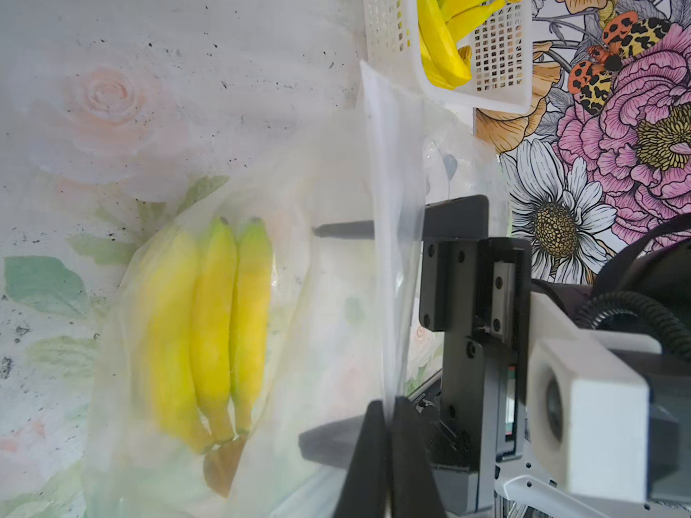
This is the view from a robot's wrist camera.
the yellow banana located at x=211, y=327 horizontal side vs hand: left
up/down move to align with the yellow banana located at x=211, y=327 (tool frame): down 7.4 centimetres
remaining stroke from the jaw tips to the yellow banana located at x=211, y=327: 11.7 centimetres
